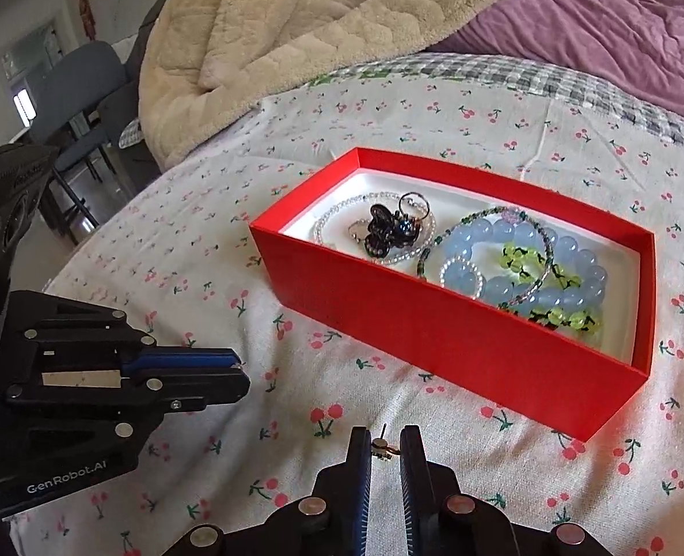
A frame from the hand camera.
Measure the straight-line distance from the point at (528, 161) to the point at (618, 400). Give it in m. Number only.
0.228

what is distance between the point at (167, 351) and the point at (402, 71)
Give it in m. Number only.
0.430

camera to the point at (439, 89) distance pls
Give it in m. Number only.
0.346

whats closer to the camera the point at (618, 400) or the point at (606, 234)
point at (618, 400)

Is it the point at (402, 71) or the point at (528, 161) that's farther from the camera?
point at (402, 71)

Measure the point at (606, 234) to the point at (439, 89), straight line. Give it in m. Number only.
0.279

i need the depth for the point at (167, 351)
Give it in m. Number only.
0.150

Give me the depth of the point at (238, 430). Give it in m. Number only.
0.155

